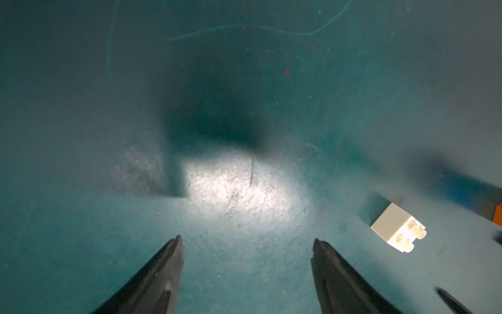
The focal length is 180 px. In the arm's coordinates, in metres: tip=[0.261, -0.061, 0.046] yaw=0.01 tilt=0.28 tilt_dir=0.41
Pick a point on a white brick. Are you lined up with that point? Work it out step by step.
White brick: at (397, 231)
Spot straight below the gripper: (236, 206)
Error right in the picture ≈ 0.150 m
Error up in the picture ≈ -0.043 m
Picture right, in the arm's axes = (cos(yaw), sin(yaw)) = (cos(0.01), sin(0.01)) = (1.000, 0.010)
Picture up, in the arm's axes = (-sin(yaw), cos(yaw)) = (-0.010, 1.000)
Move = error right × picture right + error up × picture up = 0.150 × (1.000, 0.010) + (-0.043) × (-0.010, 1.000) = (0.150, -0.041) m
Target = tip + move = (0.261, -0.061) + (0.150, -0.041) = (0.411, -0.102) m
Length of the move = √(0.150² + (-0.041)²) = 0.156 m
Lined up (within 0.02 m)? 0.156 ≥ 0.02, so no
